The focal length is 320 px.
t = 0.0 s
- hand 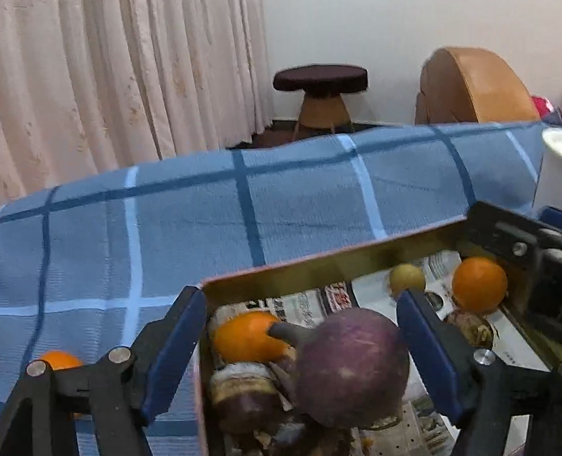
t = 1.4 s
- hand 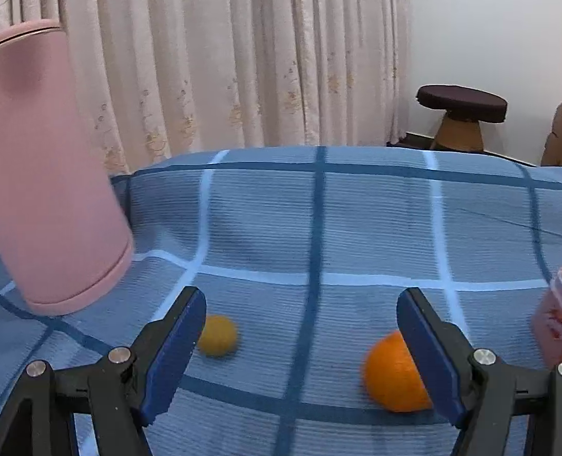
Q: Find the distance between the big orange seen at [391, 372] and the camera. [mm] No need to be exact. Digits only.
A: 139
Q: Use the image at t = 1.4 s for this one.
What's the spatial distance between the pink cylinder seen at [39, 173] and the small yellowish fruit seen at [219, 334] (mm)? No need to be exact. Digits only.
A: 171
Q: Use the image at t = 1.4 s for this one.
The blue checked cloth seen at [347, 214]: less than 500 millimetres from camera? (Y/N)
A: Y
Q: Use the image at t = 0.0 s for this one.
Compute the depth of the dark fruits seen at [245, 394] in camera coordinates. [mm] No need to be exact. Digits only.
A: 134
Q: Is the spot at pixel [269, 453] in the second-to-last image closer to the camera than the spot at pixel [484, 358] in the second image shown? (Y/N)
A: N
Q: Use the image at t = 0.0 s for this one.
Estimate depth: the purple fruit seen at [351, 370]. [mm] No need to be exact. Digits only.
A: 98
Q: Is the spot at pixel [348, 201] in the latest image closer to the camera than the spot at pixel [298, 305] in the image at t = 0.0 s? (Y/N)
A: N
